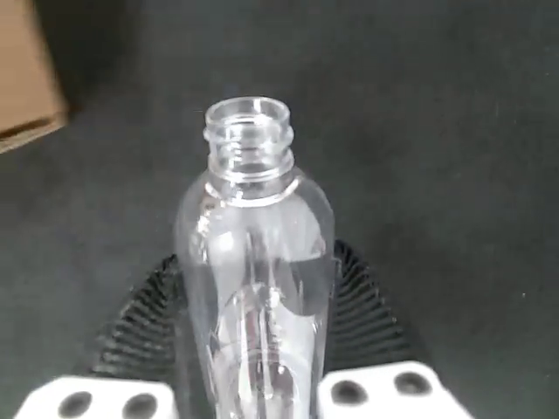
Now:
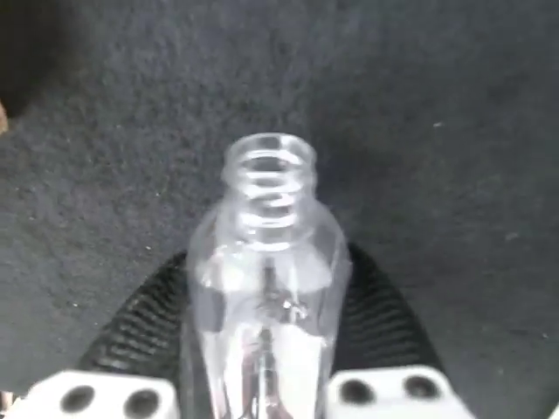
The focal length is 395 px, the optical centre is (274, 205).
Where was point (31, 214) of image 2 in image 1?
[73, 219]
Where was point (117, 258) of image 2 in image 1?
[157, 253]
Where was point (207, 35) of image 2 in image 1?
[240, 12]
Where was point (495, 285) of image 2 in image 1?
[499, 200]
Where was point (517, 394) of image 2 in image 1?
[547, 323]
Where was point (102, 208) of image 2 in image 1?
[145, 196]
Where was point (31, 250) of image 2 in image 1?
[67, 265]
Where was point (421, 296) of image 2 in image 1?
[441, 227]
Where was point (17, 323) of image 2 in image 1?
[39, 371]
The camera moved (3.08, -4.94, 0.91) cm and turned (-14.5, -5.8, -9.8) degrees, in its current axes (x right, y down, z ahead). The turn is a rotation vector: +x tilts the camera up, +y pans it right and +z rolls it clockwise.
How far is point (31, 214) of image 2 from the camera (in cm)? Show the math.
Same point in image 1: (73, 219)
Lens distortion: small
With the camera's turn undone = (73, 219) rotated by (14.5, 5.8, 9.8) degrees = (124, 89)
Shift in y = 89 - 214 = -125 px
Pixels from centre = 89 - 205 = -116 px
Depth = (focal length * move down - pixels from centre * move ahead) / shift = (395 * (-4.94) - (-116) * 0.91) / (-125) = (-1951.3 - (-105.56)) / (-125) = -1845.74 / (-125) = 14.8 cm
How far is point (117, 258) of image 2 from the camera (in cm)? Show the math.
Same point in image 1: (157, 253)
Lens distortion: small
With the camera's turn undone = (157, 253) rotated by (14.5, 5.8, 9.8) degrees = (201, 136)
Shift in y = 136 - 258 = -122 px
Pixels from centre = 136 - 205 = -69 px
Depth = (focal length * move down - pixels from centre * move ahead) / shift = (395 * (-4.94) - (-69) * 0.91) / (-122) = (-1951.3 - (-62.79)) / (-122) = -1888.51 / (-122) = 15.5 cm
